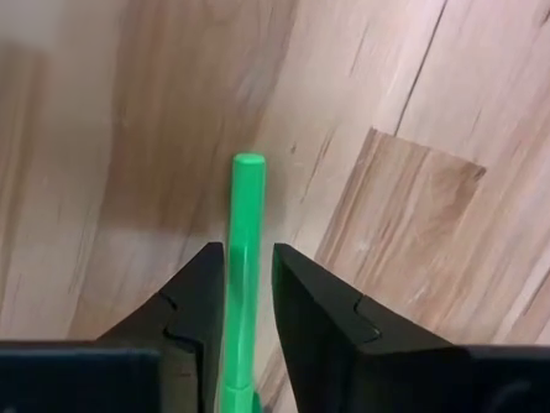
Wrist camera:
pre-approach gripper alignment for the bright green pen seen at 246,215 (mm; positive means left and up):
[+2, +10]
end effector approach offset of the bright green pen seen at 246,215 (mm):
10
